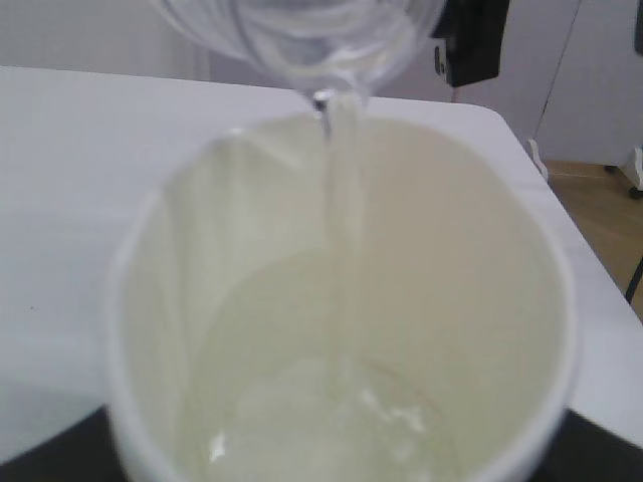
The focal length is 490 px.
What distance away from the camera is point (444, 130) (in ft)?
1.447

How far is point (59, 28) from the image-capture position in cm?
74.9

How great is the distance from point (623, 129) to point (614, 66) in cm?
24.0

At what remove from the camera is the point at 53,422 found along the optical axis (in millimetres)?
182

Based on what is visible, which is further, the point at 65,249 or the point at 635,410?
the point at 65,249

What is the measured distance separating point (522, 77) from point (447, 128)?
126.1 centimetres

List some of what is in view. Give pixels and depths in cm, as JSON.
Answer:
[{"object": "wooden floor", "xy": [602, 201], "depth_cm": 166.9}]

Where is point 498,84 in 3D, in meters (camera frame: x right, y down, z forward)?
(0.550, -0.433, 1.542)

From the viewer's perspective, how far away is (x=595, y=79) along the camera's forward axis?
5.147ft

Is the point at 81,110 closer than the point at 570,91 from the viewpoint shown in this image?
Yes

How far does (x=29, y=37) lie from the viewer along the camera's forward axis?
0.684 metres

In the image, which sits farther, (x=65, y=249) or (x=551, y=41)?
(x=551, y=41)

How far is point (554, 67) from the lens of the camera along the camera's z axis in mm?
1531

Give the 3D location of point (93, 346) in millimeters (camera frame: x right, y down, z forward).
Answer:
(-97, 52, 213)

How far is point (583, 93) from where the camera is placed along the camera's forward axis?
159.2 cm

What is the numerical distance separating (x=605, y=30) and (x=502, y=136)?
53.03 inches

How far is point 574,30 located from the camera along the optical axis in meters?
1.471

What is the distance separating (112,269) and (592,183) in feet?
6.100
